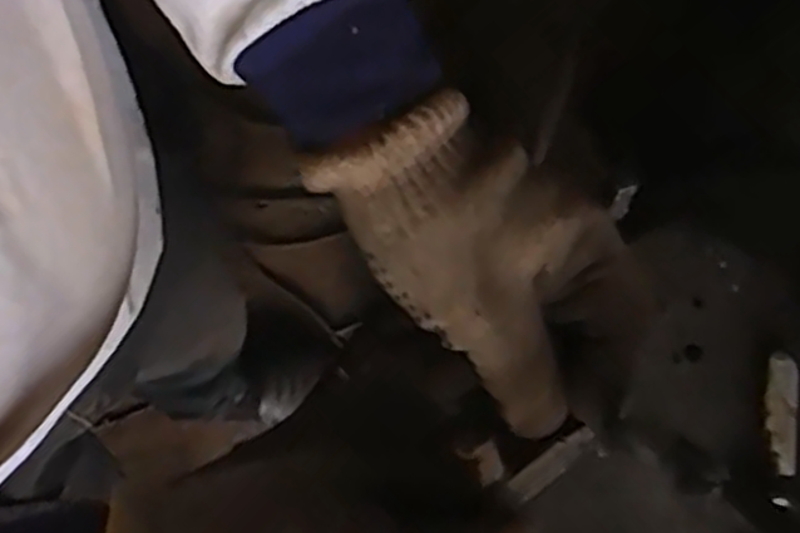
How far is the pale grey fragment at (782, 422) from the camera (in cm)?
34.9
